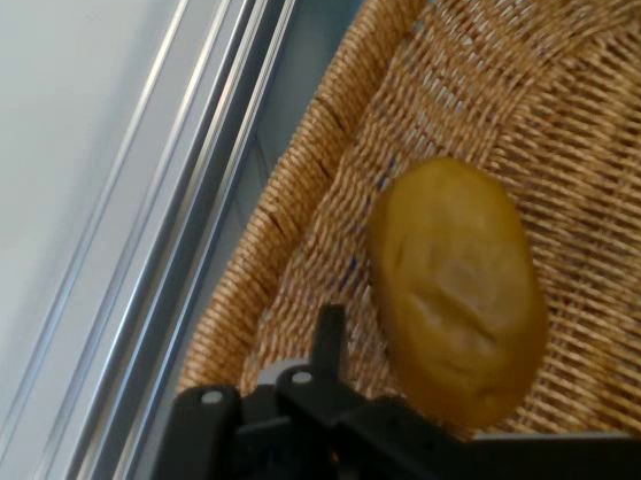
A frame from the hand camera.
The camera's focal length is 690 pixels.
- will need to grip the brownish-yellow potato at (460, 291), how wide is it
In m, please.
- 0.055 m
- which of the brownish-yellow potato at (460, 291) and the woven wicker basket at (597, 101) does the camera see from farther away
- the woven wicker basket
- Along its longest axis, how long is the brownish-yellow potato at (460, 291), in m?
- 0.089 m
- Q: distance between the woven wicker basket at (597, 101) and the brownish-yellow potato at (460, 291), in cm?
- 11.4 cm
